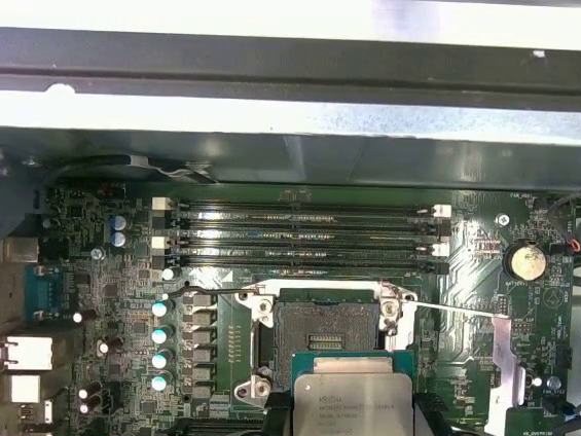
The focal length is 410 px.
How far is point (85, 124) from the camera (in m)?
0.080
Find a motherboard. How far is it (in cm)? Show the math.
Pixel: (181, 293)
Edges: (49, 336), (569, 336)
Apparent span = 569 - 49 = 520 px
Actual span ≈ 28.6 cm
Depth = focal length · actual span / apparent span = 410 · 28.6 / 520 = 22.6 cm
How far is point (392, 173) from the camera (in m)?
0.196
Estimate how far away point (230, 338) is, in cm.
23.3
